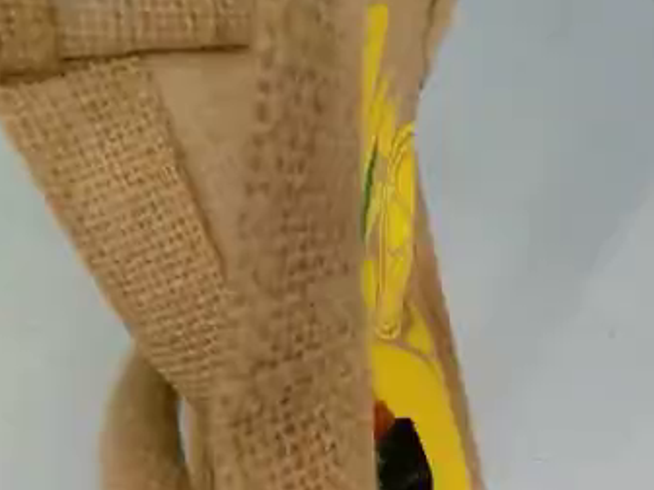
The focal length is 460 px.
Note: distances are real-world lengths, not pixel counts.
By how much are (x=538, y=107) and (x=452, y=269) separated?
218 millimetres

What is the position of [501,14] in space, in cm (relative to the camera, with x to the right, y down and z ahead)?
(20.6, -26.6, 59.3)

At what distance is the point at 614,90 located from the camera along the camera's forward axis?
1.942ft

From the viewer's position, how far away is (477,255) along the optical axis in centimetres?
57.8

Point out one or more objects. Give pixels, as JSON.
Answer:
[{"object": "bag", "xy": [310, 230]}]

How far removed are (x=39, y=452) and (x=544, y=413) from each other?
0.64m

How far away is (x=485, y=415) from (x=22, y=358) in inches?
22.87

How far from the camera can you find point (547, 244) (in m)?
0.58

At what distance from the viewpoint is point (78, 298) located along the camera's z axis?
0.56m

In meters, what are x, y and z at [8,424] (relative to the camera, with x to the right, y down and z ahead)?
(-0.393, 0.222, 0.553)

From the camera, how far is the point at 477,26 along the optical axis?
59.2 centimetres

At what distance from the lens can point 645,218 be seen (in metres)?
0.58

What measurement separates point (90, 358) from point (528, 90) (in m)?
0.62

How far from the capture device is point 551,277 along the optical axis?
1.897ft

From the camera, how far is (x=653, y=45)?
1.956 feet
